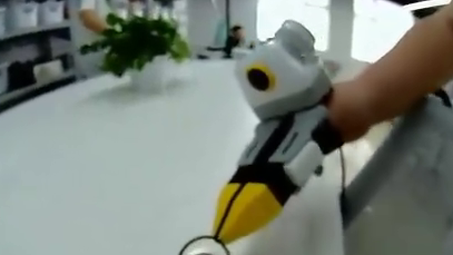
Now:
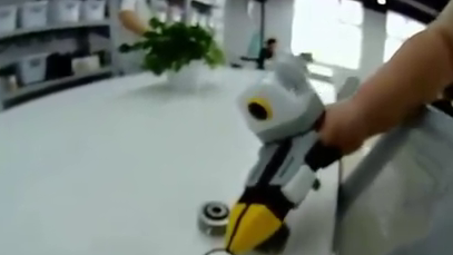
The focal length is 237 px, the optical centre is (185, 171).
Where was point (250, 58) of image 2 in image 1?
[217, 48]
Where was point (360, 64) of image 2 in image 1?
[328, 45]
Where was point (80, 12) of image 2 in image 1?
[39, 16]
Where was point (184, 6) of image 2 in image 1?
[145, 0]
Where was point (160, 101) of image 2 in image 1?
[124, 106]
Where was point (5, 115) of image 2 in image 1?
out of view
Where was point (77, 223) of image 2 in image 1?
out of view
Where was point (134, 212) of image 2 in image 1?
out of view
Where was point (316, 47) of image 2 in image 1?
hidden
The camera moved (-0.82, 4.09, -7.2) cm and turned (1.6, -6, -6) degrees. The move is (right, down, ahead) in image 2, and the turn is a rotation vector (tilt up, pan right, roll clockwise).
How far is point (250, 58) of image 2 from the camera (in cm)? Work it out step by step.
Same point in image 1: (217, 48)
Lens distortion: too large to triangulate
Depth by eye: about 193.7 cm
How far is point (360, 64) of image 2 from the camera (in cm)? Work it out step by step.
Same point in image 1: (328, 45)
Lens distortion: too large to triangulate
Depth by eye: about 361.7 cm
